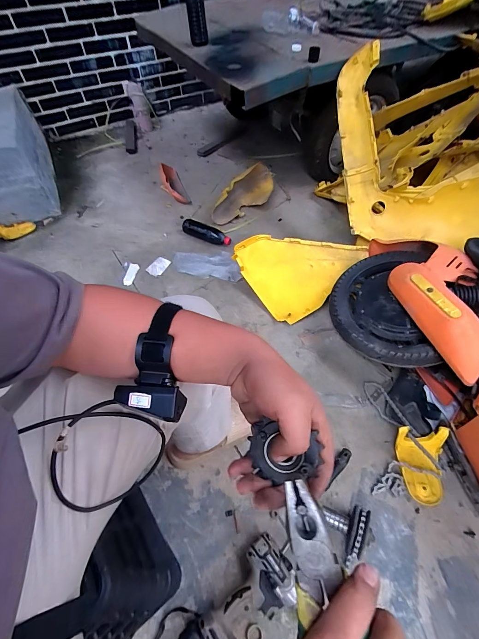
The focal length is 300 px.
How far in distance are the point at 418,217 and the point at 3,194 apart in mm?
1580

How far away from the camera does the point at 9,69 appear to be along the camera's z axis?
142.5 cm

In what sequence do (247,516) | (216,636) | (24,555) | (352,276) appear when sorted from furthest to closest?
(352,276)
(247,516)
(216,636)
(24,555)

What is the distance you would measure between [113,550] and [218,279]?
86.1 centimetres

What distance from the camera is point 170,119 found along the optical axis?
1.78 m

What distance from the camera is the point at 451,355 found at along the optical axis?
2.192 ft

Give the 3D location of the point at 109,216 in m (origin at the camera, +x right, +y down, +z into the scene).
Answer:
(-0.584, -0.465, 1.338)

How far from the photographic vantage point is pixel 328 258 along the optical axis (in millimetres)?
1051

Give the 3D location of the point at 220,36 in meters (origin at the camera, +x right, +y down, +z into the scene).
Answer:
(-0.070, -1.041, 1.102)

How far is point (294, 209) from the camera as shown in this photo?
138.4cm

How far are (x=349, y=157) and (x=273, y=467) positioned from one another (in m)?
1.12

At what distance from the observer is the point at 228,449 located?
755 mm

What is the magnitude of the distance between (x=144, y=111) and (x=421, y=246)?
1715mm

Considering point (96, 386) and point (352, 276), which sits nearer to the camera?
point (96, 386)

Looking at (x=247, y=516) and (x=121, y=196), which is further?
(x=121, y=196)

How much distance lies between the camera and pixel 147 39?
1316mm

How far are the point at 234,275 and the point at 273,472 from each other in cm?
91.4

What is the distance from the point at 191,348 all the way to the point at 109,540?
15.29 inches

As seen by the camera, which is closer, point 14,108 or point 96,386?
point 96,386

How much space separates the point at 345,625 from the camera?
169 mm

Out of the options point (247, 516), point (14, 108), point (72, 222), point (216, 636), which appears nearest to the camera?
point (216, 636)

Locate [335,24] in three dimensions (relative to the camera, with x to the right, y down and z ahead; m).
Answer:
(0.388, -1.197, 1.215)

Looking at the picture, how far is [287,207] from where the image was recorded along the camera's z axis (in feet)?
4.55
